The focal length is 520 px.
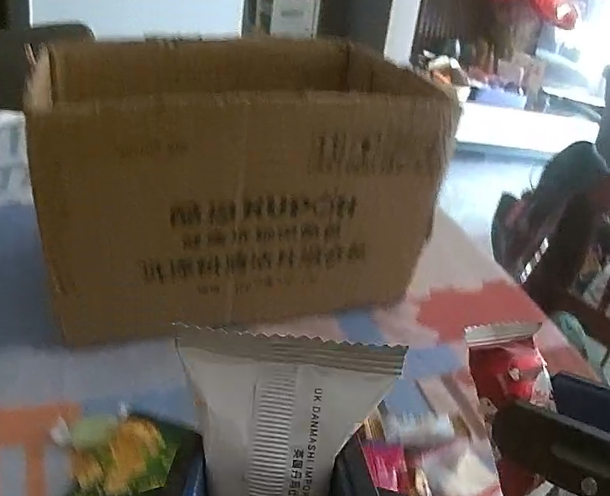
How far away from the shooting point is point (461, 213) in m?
2.168

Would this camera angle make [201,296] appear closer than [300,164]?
No

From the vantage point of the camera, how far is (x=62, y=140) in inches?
8.27

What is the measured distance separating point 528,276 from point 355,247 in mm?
294

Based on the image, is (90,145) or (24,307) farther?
(24,307)

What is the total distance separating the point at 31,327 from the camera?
0.961 feet

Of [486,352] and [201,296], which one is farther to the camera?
[201,296]

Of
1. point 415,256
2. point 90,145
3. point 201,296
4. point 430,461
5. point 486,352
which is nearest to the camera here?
point 486,352

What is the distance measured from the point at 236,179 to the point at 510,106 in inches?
97.72

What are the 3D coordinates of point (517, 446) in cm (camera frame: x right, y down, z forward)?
(6.4, 5.6, 13.5)

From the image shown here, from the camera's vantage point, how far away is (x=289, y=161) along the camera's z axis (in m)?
0.261

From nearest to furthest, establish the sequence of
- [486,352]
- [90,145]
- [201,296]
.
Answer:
[486,352] < [90,145] < [201,296]

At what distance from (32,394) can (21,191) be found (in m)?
0.256

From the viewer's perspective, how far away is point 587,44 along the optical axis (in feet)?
9.153

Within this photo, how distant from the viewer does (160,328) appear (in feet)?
0.970

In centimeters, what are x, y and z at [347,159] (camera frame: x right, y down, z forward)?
(2.3, -4.7, 27.1)

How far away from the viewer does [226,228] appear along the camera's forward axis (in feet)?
0.887

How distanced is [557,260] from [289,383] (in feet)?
1.984

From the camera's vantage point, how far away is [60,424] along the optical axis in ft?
0.756

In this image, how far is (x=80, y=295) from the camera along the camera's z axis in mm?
260

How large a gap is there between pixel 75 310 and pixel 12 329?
6.6 centimetres

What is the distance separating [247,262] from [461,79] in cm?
225.5

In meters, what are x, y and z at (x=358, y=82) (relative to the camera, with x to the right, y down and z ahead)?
(0.043, -0.130, 0.389)
